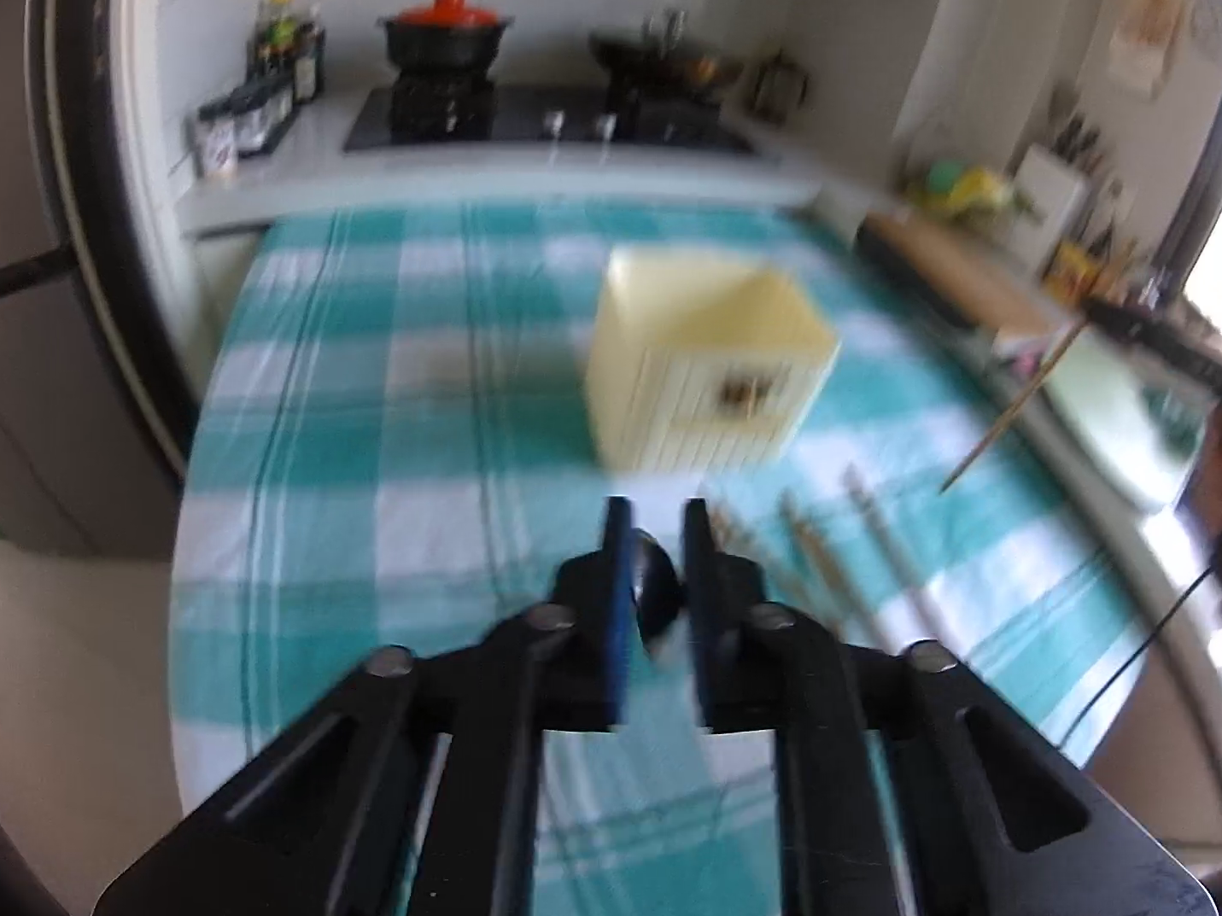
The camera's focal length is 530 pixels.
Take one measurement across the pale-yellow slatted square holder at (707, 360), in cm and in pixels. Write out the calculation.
Actual size ≈ 17.6 cm
Edges: (713, 251), (713, 470)
Size in pixels = 470 - 251 = 219 px
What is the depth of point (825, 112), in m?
1.094
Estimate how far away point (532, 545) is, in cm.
33.7
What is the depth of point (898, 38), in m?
0.849
